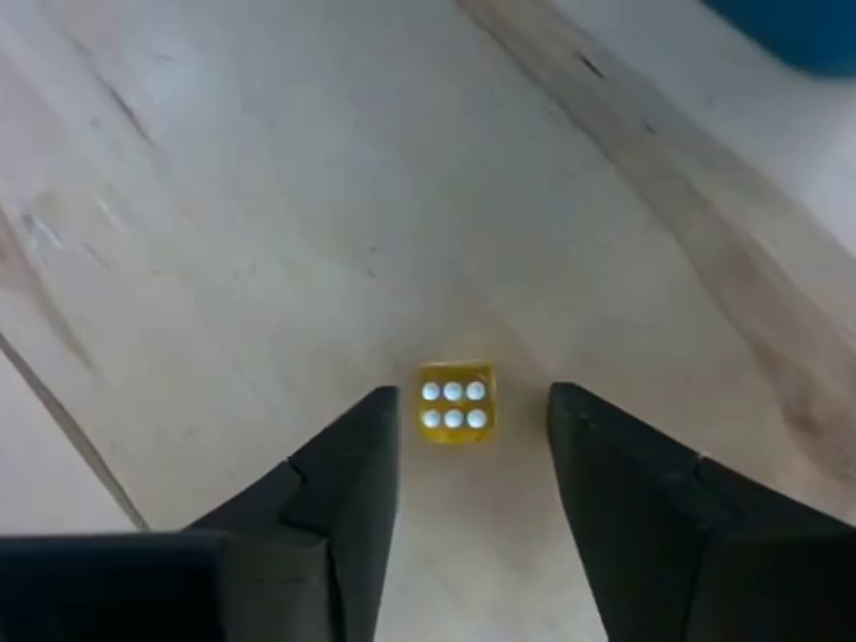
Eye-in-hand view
What's the actual width across the tiny yellow die (mm)?
14mm
Checking: how far is the tiny yellow die from my camera right now?
A. 257mm
B. 403mm
C. 164mm
D. 105mm
D. 105mm
